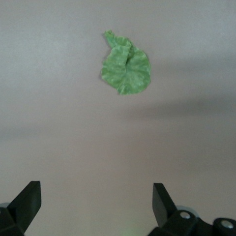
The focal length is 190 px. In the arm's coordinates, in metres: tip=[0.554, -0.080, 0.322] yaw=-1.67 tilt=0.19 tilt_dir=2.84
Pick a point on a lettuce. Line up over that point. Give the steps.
Lettuce: pixel (126, 68)
Going straight down, the gripper lands at: (109, 109)
Error right in the image ≈ 0.039 m
Error up in the image ≈ 0.096 m
Image right, in the arm's axes = (cos(yaw), sin(yaw)) = (cos(-1.67), sin(-1.67)) = (-0.099, -0.995)
Image up, in the arm's axes = (-sin(yaw), cos(yaw)) = (0.995, -0.099)
Move = error right × image right + error up × image up = 0.039 × (-0.099, -0.995) + 0.096 × (0.995, -0.099) = (0.092, -0.048) m
Target = tip + move = (0.554, -0.080) + (0.092, -0.048) = (0.646, -0.128) m
Distance to move = √(0.092² + (-0.048)²) = 0.104 m
Lined up already (within 0.02 m)? 0.104 ≥ 0.02, so no
